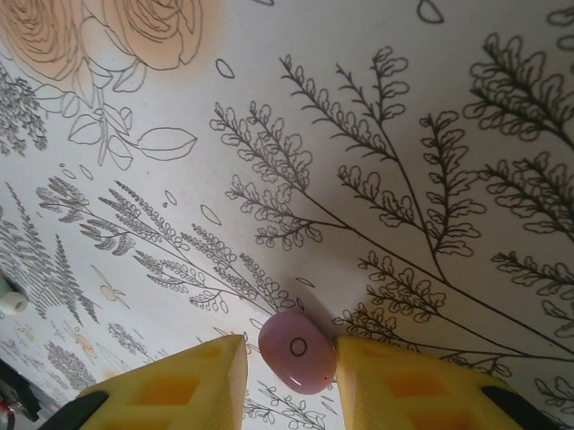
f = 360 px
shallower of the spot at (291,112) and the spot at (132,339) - The spot at (291,112).
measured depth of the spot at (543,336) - 6.4 centimeters.
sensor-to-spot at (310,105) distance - 6.4 centimeters.
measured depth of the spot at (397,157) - 6.1 centimeters.
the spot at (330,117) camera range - 6.4 centimeters.
